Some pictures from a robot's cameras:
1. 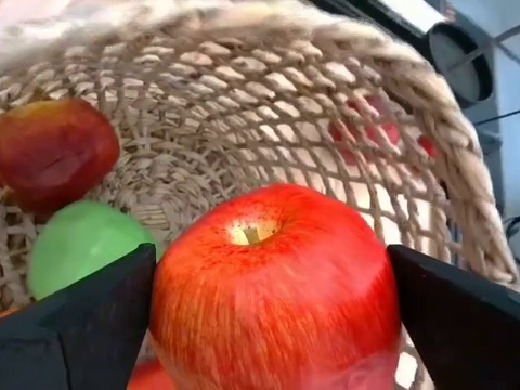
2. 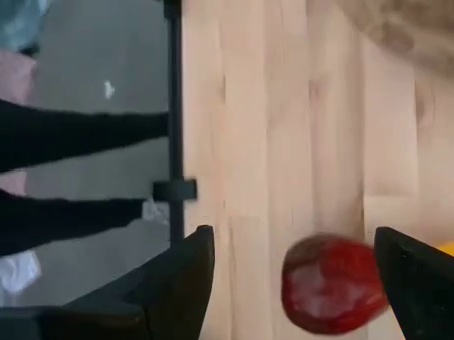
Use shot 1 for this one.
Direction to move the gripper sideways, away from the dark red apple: right.
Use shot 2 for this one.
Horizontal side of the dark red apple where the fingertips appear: left
